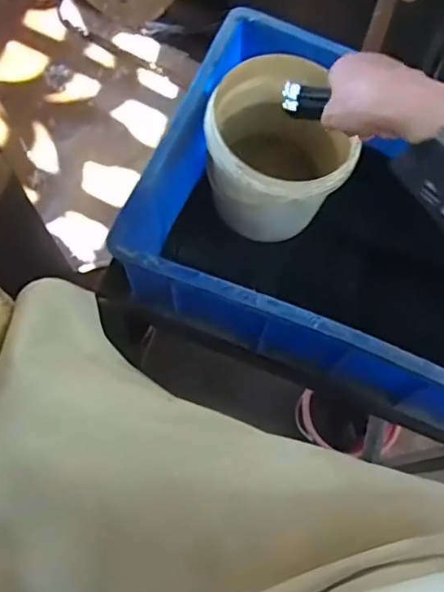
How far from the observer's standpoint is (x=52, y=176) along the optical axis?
4.776 feet

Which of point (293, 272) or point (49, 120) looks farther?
point (49, 120)

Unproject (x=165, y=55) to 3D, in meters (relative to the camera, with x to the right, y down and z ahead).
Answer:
(-0.154, -0.668, 1.546)

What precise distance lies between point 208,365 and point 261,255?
444mm

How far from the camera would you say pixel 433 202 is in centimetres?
33.1

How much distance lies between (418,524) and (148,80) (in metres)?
1.447

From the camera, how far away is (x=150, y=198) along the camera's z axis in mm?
557

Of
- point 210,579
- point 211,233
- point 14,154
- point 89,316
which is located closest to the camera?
point 210,579

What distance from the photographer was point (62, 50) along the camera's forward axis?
157.2cm

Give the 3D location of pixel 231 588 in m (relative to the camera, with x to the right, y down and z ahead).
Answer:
(0.006, 0.191, 0.340)

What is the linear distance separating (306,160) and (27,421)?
477 millimetres

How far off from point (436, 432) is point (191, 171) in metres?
0.421

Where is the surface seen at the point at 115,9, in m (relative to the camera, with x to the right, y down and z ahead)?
(-0.254, -0.694, 1.360)

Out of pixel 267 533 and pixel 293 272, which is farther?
pixel 293 272

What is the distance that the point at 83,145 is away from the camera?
4.908 ft

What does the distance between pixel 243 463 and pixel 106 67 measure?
4.712ft

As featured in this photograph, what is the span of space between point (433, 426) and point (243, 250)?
320 millimetres

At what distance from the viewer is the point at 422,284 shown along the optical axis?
2.300 ft

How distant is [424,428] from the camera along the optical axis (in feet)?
2.032

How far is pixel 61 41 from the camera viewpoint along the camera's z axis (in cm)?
157.9

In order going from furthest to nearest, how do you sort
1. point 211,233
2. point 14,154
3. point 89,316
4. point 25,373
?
point 14,154 > point 211,233 > point 89,316 > point 25,373

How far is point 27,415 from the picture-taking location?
38.8 centimetres

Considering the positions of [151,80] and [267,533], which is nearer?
[267,533]
